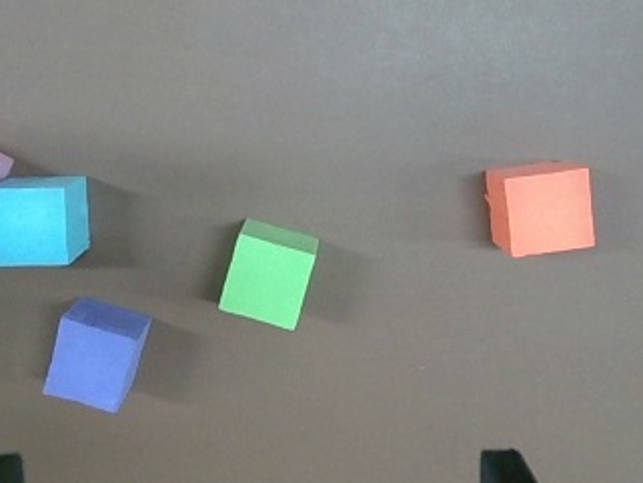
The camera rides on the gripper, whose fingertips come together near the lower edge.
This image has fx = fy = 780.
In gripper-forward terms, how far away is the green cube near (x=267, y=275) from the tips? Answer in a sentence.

Ignoring sideways offset, the green cube near (x=267, y=275) is ahead of the fingertips along the gripper's pointing direction by 40.0 centimetres.

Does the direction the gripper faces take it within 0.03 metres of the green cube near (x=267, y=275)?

No.

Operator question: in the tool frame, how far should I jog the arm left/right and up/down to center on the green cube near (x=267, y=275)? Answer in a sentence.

The alignment correction needed for the green cube near (x=267, y=275) in gripper coordinates is 1.3 centimetres to the left and 5.7 centimetres down.

